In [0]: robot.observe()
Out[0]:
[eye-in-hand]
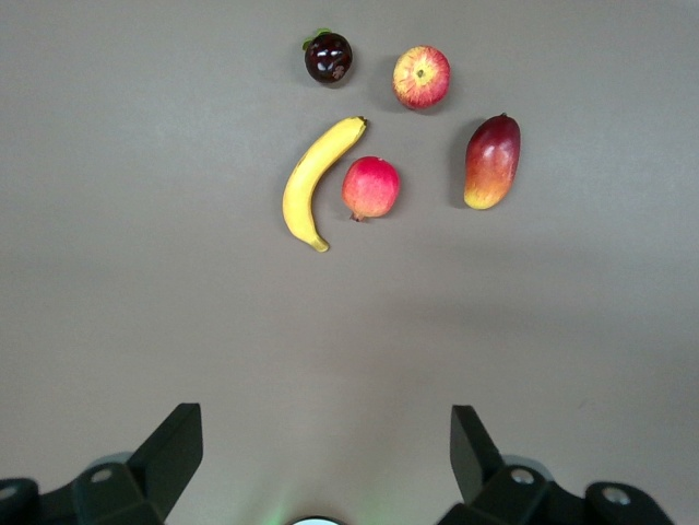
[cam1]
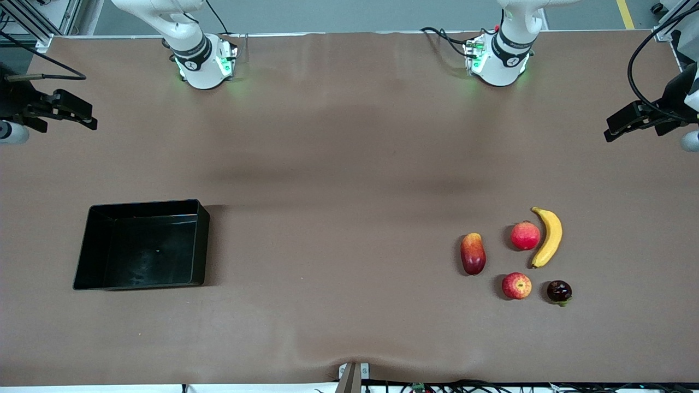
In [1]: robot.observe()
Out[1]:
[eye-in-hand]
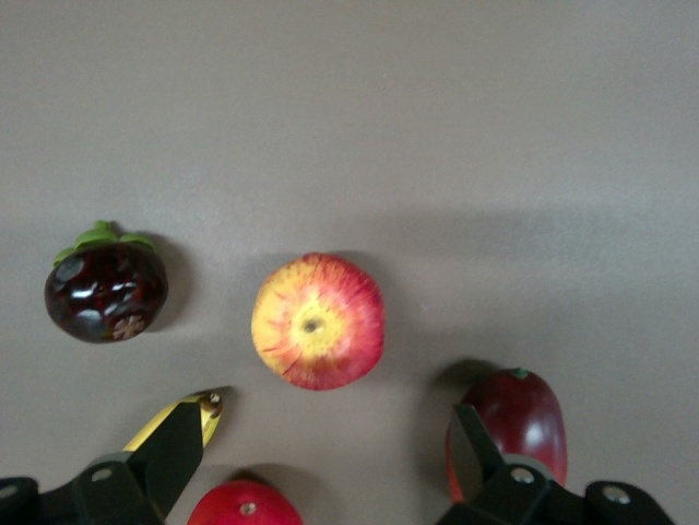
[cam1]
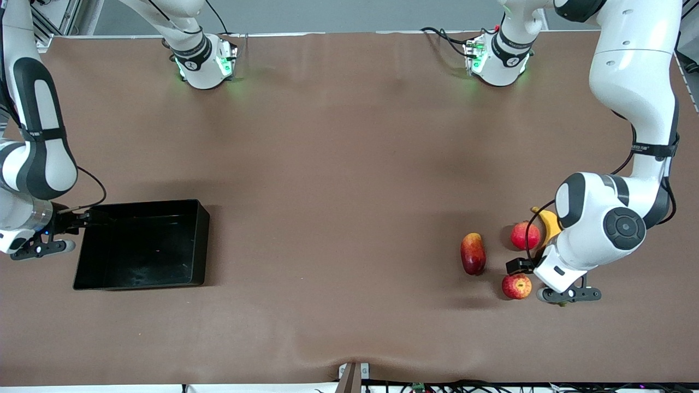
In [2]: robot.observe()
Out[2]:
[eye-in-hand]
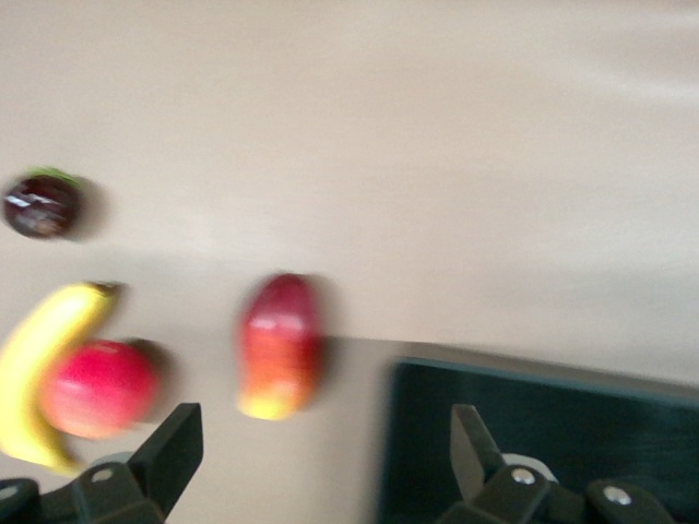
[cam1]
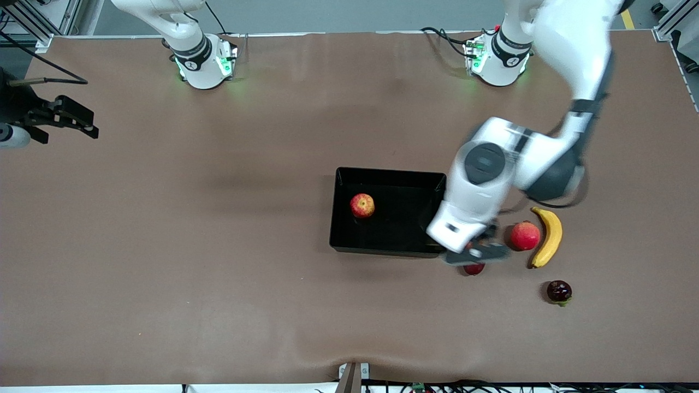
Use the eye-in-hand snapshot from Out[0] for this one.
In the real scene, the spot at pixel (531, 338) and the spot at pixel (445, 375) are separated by 14.1cm, point to point.
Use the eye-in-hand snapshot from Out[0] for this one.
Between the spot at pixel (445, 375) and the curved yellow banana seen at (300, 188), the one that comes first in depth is the curved yellow banana seen at (300, 188).
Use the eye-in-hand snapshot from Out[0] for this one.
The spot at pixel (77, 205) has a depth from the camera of 62.3cm.
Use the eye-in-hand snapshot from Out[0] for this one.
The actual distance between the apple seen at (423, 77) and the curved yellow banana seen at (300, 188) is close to 20.7cm.
